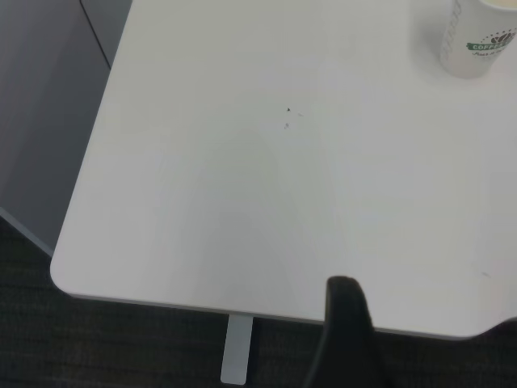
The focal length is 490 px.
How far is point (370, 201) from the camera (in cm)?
53.1
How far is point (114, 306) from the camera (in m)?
1.372
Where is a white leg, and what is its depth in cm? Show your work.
Location: (234, 369)
Opposite edges: (224, 348), (249, 351)
Size in the image = √((249 - 224)² + (351 - 348)²) = 25 px
Real size ≈ 6.5 cm
Distance from the camera = focal length × real size / size in the image = 490 × 6.5 / 25 = 127.4 cm
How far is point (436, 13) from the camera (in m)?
0.642
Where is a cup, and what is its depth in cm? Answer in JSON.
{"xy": [481, 27], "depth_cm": 50.8}
